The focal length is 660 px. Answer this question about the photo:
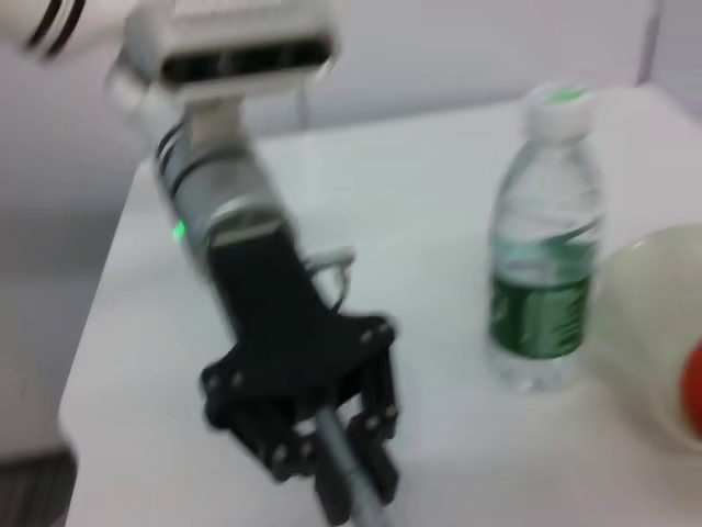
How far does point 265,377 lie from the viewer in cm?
28.5

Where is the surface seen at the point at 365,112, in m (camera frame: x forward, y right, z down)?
(0.786, 0.009, -0.180)

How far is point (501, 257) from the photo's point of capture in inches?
14.54

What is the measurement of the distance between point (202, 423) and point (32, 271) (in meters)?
0.553

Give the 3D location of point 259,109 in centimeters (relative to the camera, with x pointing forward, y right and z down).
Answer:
(77.4, -11.5, -18.1)

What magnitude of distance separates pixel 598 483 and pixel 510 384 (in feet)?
0.266

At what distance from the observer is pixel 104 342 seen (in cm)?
49.1

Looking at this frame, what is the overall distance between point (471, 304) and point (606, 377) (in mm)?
107

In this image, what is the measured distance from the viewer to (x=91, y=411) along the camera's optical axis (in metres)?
0.434

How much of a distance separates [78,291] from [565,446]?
2.303ft

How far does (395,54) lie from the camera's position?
29.57 inches

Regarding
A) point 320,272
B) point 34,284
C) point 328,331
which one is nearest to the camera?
point 328,331

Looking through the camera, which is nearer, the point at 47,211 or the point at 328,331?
the point at 328,331

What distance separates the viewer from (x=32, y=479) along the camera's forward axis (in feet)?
4.571

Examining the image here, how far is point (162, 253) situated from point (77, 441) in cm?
20.9

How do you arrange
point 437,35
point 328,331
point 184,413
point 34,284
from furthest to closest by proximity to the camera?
point 34,284 > point 437,35 > point 184,413 > point 328,331

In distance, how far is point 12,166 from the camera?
77.5 centimetres

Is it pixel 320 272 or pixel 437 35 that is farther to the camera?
pixel 437 35

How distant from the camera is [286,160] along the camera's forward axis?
0.712m

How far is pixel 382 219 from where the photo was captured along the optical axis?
0.595 metres

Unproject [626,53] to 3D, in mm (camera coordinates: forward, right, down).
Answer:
(767, 307, -242)

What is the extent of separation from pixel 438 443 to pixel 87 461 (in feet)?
0.684

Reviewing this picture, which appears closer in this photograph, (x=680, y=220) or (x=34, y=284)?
(x=680, y=220)
